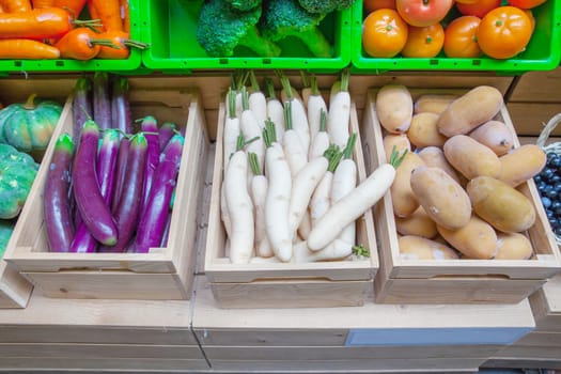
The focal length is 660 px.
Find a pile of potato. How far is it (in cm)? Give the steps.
Pixel: (458, 174)
Opposite edges: (405, 87), (497, 258)
Size in pixels = √((497 - 405)² + (258 - 87)²) = 194 px
True size ≈ 32.4 cm
Distance from the camera = focal length · true size / size in pixels = 660 · 32.4 / 194 = 110.2 cm
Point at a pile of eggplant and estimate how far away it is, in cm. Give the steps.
Pixel: (111, 175)
Opposite edges: (105, 250), (120, 77)
Size in pixels = √((120 - 105)² + (250 - 77)²) = 174 px
True size ≈ 30.6 cm
Distance from the camera = focal length · true size / size in pixels = 660 · 30.6 / 174 = 116.1 cm
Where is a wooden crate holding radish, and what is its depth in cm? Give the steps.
Pixel: (298, 259)
Opposite edges: (213, 184), (360, 304)
Size in pixels = √((360 - 213)² + (304 - 184)²) = 190 px
True size ≈ 30.9 cm
Distance from the camera = focal length · true size / size in pixels = 660 · 30.9 / 190 = 107.3 cm
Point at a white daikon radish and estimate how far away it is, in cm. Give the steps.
Pixel: (277, 196)
Opposite edges: (271, 122), (282, 261)
Size in pixels = √((282 - 271)² + (261 - 122)²) = 139 px
True size ≈ 22.6 cm
Distance from the camera = focal length · true size / size in pixels = 660 · 22.6 / 139 = 107.3 cm
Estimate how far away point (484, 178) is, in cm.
104.8
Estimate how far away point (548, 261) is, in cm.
105.1
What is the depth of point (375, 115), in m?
1.234
